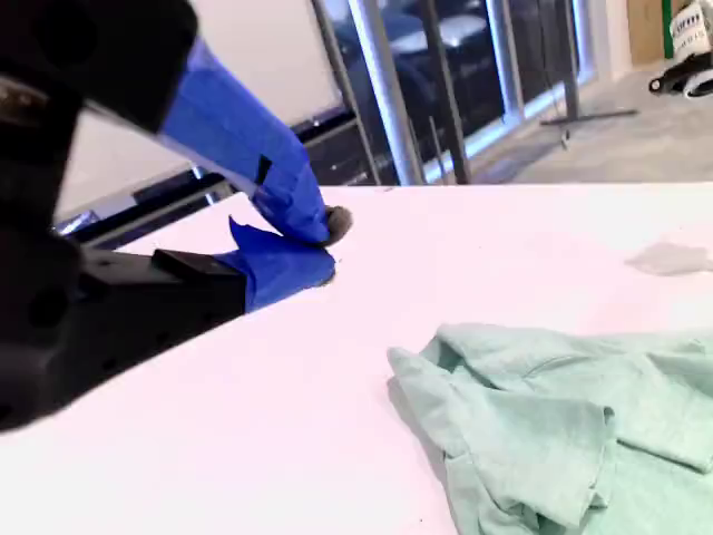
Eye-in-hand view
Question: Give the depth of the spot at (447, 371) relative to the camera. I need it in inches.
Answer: 7.0 in.

